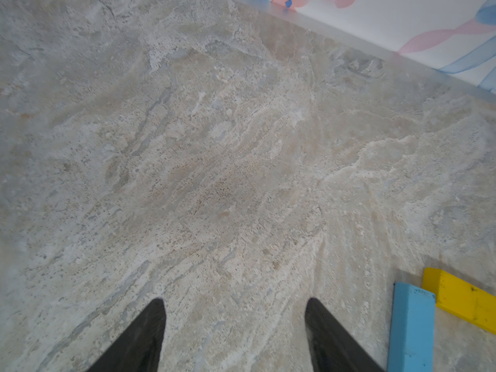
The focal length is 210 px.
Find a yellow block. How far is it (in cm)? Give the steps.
Pixel: (461, 299)
Opposite edges: (463, 319), (478, 288)
Size in the image = √((478 − 463)² + (319 − 288)²) = 34 px
Physical size ≈ 3.2 cm
Distance = focal length × physical size ÷ size in the image = 210 × 3.2 ÷ 34 = 19.8 cm
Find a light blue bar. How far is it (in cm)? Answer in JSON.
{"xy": [413, 316], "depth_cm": 18.2}
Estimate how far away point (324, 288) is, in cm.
18.6
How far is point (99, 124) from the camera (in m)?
0.178
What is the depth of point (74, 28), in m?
0.190
